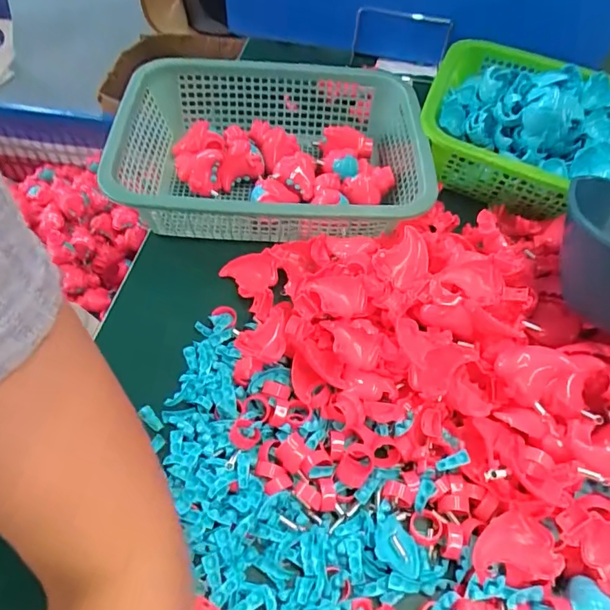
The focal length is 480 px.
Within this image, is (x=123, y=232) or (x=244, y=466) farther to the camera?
(x=123, y=232)

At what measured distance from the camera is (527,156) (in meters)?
0.565

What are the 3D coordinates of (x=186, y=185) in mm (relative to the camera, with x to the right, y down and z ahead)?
(-140, -141, 570)

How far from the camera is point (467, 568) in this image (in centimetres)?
37.2

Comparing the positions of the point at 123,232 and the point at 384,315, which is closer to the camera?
the point at 384,315

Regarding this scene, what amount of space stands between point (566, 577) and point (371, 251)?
0.314 meters

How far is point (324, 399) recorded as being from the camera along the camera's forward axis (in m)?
0.434

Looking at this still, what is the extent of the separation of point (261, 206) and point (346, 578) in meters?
0.329

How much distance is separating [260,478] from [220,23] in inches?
50.12

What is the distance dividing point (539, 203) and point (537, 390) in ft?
0.888

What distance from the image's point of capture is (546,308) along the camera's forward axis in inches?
19.27

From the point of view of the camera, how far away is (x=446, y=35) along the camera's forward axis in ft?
2.460

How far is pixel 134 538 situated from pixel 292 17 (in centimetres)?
72.9

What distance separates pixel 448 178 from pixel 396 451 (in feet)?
1.176

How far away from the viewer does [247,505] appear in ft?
1.265

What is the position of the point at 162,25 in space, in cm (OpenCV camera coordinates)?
(-37.7, -74.1, 127.8)

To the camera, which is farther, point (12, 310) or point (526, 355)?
point (526, 355)

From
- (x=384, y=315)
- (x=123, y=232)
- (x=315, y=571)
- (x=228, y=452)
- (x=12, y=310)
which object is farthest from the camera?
(x=123, y=232)

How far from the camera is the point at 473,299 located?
445 mm

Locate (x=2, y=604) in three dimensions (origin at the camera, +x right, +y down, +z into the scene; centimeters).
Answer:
(-22.4, 22.1, 35.6)

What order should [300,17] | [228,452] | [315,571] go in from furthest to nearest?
[300,17] → [228,452] → [315,571]

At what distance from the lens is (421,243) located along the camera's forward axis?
46.8 centimetres

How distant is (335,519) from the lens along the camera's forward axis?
0.396 m
